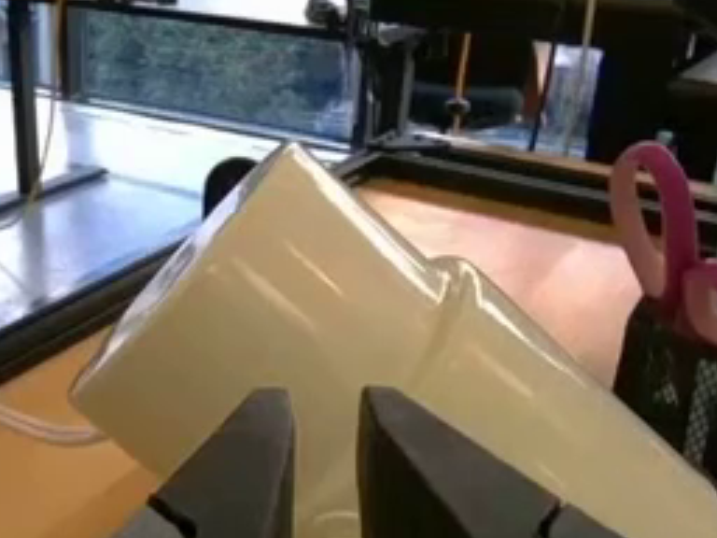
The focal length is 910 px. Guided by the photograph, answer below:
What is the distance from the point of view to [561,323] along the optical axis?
23.16 inches

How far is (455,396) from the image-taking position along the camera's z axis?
21.8cm

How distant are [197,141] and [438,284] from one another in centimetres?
376.6

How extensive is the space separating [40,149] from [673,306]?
3.239 metres

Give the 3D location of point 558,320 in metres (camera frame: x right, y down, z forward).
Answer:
(0.122, 0.033, 0.588)

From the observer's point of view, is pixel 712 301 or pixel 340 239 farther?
pixel 712 301

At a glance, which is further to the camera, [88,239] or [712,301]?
[88,239]

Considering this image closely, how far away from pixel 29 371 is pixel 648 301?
0.298 m

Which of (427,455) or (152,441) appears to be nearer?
(427,455)

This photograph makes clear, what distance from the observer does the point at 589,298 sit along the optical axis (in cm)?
62.6

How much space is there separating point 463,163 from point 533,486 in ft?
2.642

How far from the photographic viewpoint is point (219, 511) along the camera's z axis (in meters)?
0.071

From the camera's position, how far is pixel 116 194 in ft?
10.593

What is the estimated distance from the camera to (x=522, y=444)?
8.80 inches

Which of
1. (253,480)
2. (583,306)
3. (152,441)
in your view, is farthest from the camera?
(583,306)

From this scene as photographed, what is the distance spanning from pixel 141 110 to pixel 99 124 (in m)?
0.245

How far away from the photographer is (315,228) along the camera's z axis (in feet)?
0.715

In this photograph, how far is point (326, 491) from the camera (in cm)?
20.3

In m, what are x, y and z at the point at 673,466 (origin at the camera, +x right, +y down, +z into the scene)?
(0.081, 0.051, 0.248)

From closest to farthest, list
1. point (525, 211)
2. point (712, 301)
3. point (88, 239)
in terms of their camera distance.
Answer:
1. point (712, 301)
2. point (525, 211)
3. point (88, 239)

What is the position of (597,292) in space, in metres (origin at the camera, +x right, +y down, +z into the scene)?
(0.158, 0.016, 0.638)

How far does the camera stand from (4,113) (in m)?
4.008
